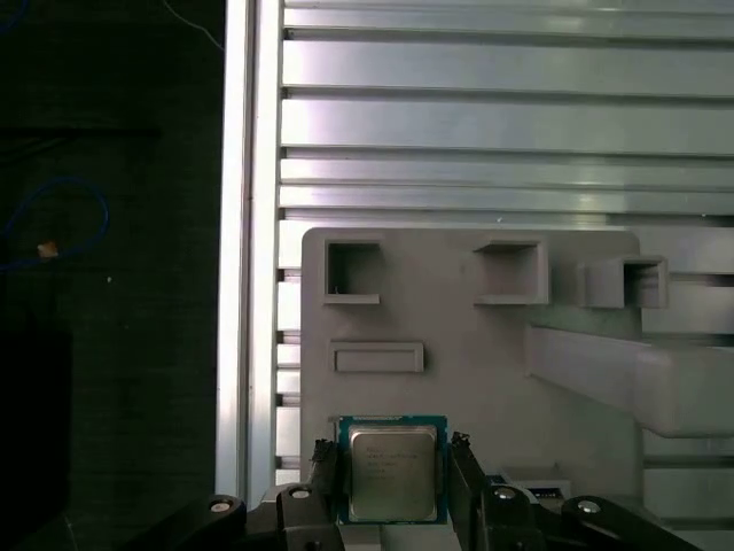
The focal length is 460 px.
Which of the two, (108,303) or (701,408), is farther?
(108,303)

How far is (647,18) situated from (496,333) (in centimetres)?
23.6

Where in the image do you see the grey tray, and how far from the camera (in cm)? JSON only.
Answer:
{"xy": [459, 333], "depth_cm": 28.4}

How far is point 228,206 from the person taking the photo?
0.290 meters

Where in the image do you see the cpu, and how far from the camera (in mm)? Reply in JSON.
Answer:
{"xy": [396, 468], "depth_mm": 148}

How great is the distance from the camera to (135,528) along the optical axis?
1096mm

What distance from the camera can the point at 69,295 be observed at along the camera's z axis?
111.1cm

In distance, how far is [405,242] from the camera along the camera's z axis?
28.6 centimetres

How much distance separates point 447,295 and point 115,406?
109.8 centimetres

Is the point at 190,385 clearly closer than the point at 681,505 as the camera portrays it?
No

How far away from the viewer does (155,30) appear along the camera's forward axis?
1.136 m

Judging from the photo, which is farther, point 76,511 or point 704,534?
point 76,511

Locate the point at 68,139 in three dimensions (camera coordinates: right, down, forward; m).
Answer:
(-0.739, -0.349, 1.108)

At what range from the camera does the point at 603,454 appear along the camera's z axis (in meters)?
0.285

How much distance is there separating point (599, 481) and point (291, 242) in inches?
9.73

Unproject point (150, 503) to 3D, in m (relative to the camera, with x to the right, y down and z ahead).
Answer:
(-0.531, 0.544, 1.099)

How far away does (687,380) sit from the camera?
5.77 inches

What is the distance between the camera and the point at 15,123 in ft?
3.665

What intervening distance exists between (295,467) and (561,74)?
311 millimetres
